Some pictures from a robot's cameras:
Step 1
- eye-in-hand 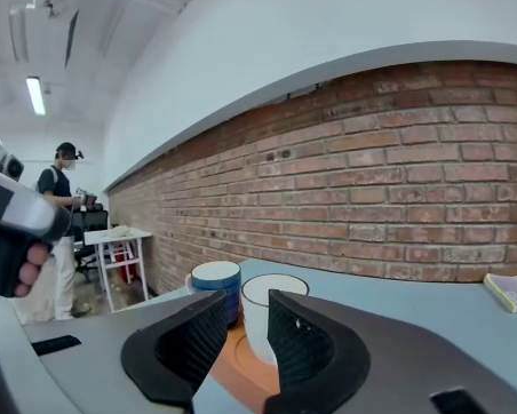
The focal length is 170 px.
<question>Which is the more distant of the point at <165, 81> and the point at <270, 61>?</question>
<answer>the point at <165, 81></answer>
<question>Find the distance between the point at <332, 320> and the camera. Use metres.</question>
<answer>0.071 metres</answer>
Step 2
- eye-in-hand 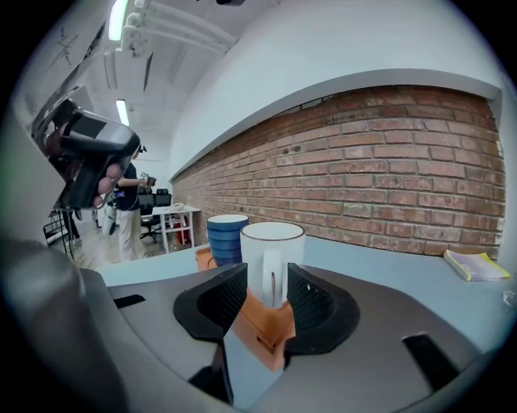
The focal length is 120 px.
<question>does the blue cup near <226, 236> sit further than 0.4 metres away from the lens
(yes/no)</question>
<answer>no</answer>
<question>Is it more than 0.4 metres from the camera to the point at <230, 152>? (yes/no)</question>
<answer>yes</answer>
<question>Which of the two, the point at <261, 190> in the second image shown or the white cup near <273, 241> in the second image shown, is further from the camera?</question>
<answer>the point at <261, 190> in the second image shown</answer>
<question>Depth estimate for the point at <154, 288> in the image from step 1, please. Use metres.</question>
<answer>1.581 metres</answer>
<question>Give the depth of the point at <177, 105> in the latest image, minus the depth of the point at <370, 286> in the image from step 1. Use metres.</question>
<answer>1.638 metres</answer>
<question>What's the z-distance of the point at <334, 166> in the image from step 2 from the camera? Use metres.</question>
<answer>0.468 metres</answer>
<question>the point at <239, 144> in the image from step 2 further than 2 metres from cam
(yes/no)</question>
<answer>no</answer>
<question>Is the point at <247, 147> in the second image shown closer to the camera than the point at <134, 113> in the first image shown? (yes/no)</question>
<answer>yes</answer>
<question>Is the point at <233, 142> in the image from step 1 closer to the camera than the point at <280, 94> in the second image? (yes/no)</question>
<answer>no</answer>
